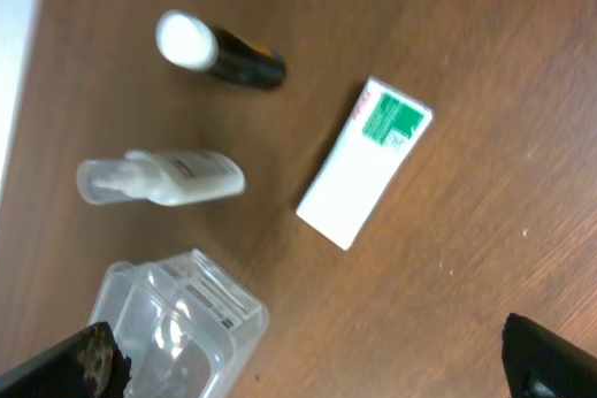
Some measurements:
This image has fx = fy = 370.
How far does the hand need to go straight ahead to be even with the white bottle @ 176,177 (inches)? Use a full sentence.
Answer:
Depth-wise, along the approach, the white bottle @ 176,177 lies in front of the fingers by 7.5 in.
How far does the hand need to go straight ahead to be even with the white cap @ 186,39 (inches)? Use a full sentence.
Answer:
Depth-wise, along the approach, the white cap @ 186,39 lies in front of the fingers by 7.1 in.
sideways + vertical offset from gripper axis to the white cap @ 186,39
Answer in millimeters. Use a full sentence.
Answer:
Move the gripper 68 mm to the left and 69 mm up.
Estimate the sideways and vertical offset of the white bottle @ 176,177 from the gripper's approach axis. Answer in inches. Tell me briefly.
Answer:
Shift 3.5 in to the left and 1.0 in down.
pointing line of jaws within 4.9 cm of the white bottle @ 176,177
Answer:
No.
